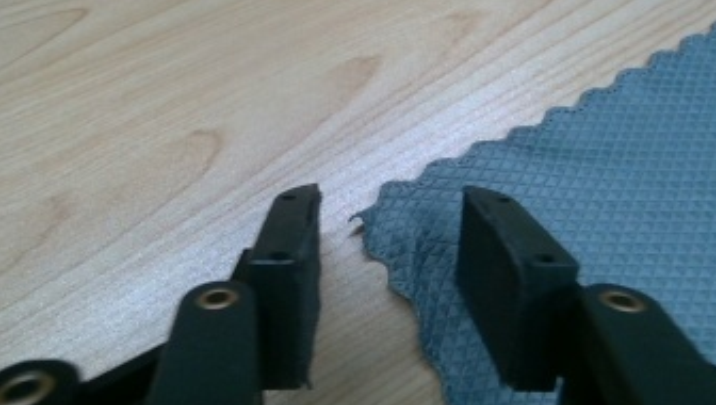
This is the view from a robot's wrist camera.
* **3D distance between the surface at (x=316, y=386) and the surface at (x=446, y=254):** 4.2cm
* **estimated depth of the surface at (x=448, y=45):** 14.0cm
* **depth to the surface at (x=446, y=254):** 10.9cm
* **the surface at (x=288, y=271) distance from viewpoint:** 7.0cm
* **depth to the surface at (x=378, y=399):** 9.9cm
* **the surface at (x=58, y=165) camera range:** 11.9cm
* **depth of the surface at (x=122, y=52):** 13.4cm
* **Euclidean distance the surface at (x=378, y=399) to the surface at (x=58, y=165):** 10.0cm
